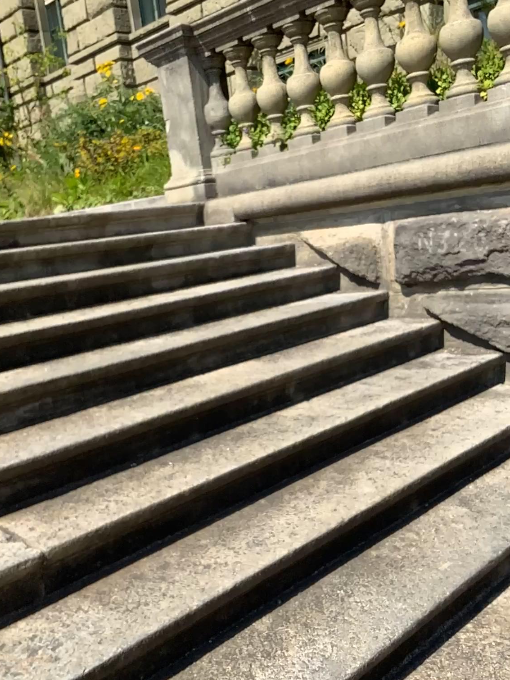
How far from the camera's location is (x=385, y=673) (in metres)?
1.79

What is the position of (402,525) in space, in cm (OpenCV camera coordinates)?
(47, 59, 231)

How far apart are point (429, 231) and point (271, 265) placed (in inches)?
37.0

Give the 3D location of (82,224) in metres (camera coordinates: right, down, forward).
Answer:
(-0.93, -0.62, 3.89)

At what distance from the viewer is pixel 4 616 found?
1750 millimetres

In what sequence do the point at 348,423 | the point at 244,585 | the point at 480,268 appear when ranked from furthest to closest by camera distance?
the point at 480,268, the point at 348,423, the point at 244,585

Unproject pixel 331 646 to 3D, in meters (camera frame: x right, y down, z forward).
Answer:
(0.18, 0.73, 1.73)

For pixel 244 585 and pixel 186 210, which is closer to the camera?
pixel 244 585

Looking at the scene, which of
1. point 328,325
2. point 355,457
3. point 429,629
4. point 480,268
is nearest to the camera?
point 429,629

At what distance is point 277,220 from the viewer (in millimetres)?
3990

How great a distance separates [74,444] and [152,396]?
0.43 meters

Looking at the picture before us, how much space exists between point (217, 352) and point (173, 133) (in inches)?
94.2

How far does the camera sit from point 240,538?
80.5 inches

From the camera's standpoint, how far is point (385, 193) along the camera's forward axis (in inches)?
141

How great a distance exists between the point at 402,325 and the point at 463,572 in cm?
141

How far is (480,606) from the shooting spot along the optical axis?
2082mm

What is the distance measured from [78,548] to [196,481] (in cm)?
41

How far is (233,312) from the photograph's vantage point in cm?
347

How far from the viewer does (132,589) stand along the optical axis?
1.83m

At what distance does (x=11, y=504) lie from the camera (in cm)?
208

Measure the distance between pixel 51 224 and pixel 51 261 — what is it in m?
0.40

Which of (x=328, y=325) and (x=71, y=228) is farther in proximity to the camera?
(x=71, y=228)

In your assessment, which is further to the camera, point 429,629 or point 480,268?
point 480,268
